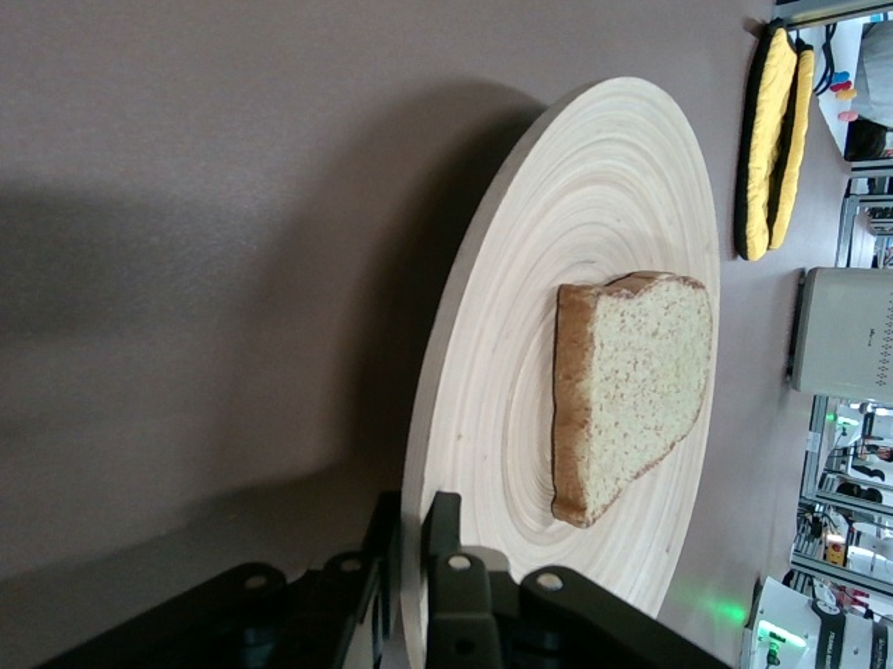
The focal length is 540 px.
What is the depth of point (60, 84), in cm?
10.8
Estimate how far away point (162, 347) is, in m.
0.130
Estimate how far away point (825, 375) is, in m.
1.018
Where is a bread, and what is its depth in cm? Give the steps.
Location: (634, 337)
Endpoints: (630, 482), (635, 273)
Size in the image = √((635 - 630)² + (482 - 273)²) = 209 px
Actual size ≈ 10.9 cm
Depth = focal length × actual size / size in the image = 540 × 10.9 / 209 = 28.2 cm
